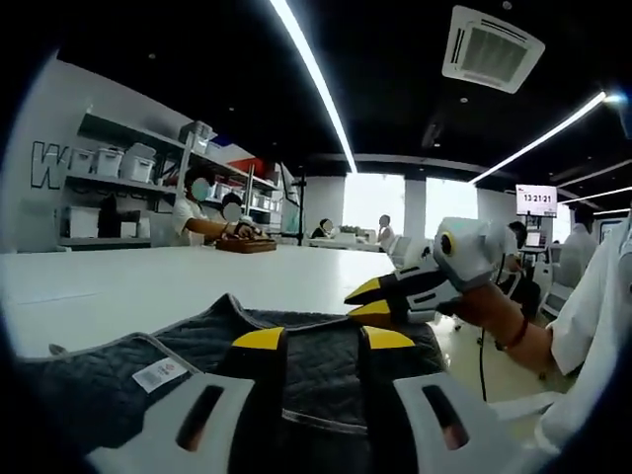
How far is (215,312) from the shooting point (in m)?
0.282

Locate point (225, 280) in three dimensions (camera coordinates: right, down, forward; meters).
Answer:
(-0.242, 0.114, 0.492)

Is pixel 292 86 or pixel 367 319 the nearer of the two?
pixel 367 319

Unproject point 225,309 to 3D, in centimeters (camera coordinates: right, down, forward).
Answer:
(-14.5, 11.3, 28.6)

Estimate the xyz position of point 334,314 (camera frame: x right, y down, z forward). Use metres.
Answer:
(0.024, 0.127, 0.323)

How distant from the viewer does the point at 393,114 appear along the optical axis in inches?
117.66

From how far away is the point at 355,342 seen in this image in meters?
0.244

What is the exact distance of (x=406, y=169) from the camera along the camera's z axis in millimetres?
5279

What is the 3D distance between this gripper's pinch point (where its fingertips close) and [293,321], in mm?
191

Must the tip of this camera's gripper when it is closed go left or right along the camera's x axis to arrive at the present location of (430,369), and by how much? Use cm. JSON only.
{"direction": "right", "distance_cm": 4.5}

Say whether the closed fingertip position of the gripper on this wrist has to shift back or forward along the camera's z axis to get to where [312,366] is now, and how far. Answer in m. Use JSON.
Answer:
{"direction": "forward", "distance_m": 0.062}

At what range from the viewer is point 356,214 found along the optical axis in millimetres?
5807

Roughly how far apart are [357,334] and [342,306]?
0.125m

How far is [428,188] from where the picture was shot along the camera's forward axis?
533.6 centimetres

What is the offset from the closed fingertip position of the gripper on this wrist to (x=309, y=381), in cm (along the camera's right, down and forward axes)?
(-0.7, 8.5, 3.6)

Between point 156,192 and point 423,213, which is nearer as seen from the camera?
point 156,192

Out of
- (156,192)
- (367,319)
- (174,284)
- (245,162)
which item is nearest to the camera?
(367,319)

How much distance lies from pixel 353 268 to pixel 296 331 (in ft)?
2.031

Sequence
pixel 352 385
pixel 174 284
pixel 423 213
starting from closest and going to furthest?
1. pixel 352 385
2. pixel 174 284
3. pixel 423 213

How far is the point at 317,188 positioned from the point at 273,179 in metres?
1.587

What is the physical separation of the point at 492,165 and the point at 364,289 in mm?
5923

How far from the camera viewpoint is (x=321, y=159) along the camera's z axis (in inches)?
206.51

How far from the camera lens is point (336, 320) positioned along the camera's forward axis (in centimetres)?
29.5

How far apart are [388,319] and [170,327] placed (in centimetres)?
27.3

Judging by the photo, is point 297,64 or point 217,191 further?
point 217,191

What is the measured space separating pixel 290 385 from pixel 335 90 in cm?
334.5

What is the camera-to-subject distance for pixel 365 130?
3.742m
